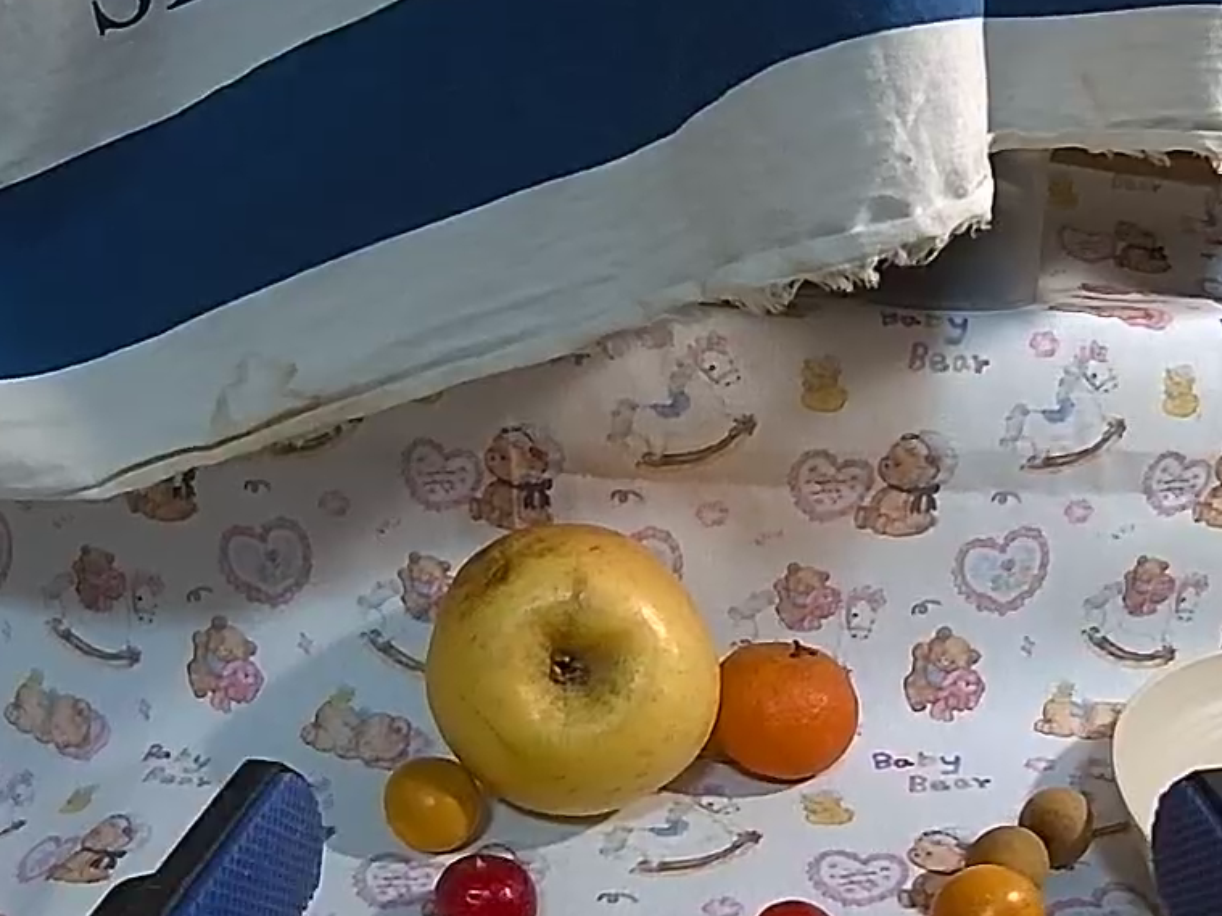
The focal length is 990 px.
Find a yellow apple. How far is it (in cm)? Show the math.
Position in the image: (569, 670)
Endpoints: (481, 551), (653, 789)
Size in the image = sqrt((653 - 481)^2 + (789 - 551)^2) = 294 px
Actual size: about 8.3 cm
Distance from the camera = focal length * actual size / size in the image = 990 * 8.3 / 294 = 27.9 cm
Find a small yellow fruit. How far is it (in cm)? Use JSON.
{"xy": [433, 807], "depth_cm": 26.3}
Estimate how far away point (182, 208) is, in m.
0.244
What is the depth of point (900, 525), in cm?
33.9
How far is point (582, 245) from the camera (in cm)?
24.6
